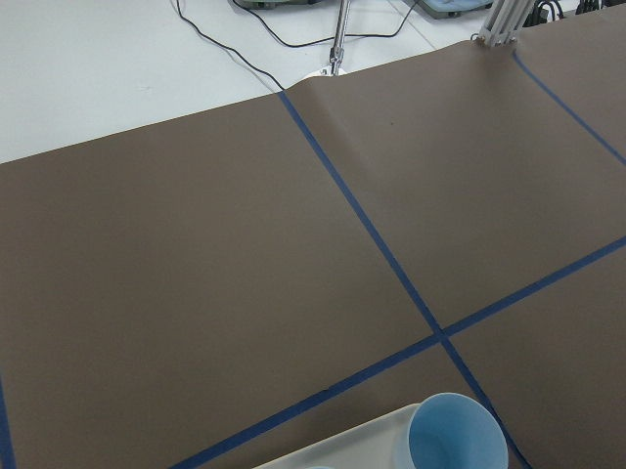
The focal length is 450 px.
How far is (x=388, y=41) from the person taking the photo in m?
0.92

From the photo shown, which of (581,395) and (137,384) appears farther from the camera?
(581,395)

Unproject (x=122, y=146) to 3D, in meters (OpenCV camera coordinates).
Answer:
(-0.237, -0.114, 0.566)

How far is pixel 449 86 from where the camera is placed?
0.69 meters

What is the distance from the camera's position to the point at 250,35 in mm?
882

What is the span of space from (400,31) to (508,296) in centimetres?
65.6

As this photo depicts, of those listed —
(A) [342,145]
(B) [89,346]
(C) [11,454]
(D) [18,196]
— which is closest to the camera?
(C) [11,454]

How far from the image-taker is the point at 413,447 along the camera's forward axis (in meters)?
0.41

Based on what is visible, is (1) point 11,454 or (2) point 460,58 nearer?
(1) point 11,454

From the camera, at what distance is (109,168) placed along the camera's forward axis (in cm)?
54.6

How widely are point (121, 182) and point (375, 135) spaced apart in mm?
330

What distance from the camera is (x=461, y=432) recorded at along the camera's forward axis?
385 millimetres

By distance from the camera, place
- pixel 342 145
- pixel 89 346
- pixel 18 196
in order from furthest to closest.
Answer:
pixel 342 145, pixel 18 196, pixel 89 346

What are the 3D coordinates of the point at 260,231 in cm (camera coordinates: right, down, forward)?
(-6.0, -0.7, 52.0)

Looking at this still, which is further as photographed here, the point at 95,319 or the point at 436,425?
the point at 95,319

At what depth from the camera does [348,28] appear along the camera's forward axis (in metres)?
0.93

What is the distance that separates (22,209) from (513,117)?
654 mm

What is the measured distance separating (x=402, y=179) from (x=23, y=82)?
2.110ft

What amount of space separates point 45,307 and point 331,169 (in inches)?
13.87

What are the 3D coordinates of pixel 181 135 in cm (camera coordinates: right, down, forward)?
(-17.0, -13.1, 58.5)

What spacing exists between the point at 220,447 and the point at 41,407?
0.16m

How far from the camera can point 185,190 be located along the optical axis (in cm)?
54.1

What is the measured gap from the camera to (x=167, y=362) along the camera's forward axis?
43.1 centimetres
